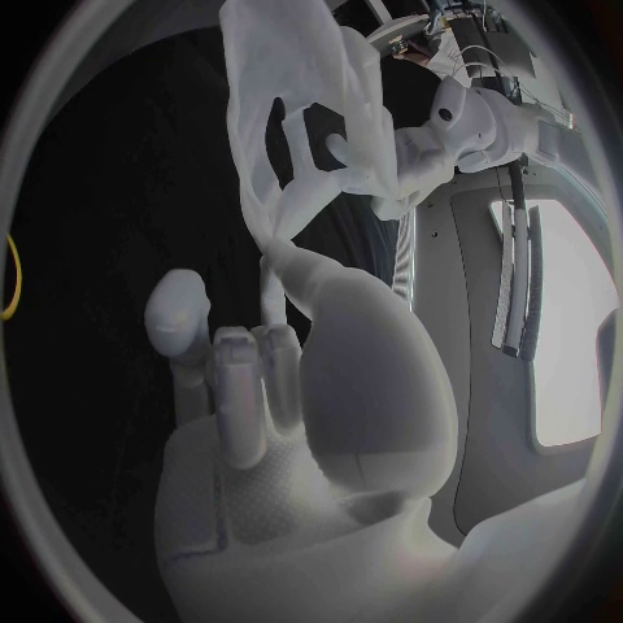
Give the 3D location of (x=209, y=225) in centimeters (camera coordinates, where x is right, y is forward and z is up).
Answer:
(-29.4, 45.8, 20.8)

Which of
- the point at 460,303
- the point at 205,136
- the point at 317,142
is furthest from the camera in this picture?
the point at 460,303

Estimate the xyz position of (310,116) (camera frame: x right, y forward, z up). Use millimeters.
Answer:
(26, 806, 940)

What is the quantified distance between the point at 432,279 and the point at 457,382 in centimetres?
83.5

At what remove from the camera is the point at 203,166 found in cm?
41.7

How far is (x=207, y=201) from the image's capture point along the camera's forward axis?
1.454 ft

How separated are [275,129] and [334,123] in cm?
64.9

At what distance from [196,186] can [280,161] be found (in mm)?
392

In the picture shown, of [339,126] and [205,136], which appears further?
[339,126]

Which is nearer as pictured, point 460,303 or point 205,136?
point 205,136

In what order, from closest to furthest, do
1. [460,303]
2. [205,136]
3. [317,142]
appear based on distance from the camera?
[205,136] < [317,142] < [460,303]

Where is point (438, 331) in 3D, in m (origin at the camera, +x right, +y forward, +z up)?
(1.135, 1.257, -0.144)

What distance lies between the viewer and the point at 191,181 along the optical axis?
396mm

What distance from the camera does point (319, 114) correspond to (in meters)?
0.867

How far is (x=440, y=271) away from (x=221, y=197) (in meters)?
1.871

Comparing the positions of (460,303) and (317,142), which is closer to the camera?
(317,142)

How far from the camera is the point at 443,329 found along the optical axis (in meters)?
1.229

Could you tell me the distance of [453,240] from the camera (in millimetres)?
1417

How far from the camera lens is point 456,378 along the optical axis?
101.1 cm

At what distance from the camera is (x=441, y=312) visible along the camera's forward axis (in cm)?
128.9

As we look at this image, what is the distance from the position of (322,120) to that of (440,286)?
1.515 metres

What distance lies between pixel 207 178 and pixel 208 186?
0.073ft

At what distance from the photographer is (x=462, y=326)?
1.108 m
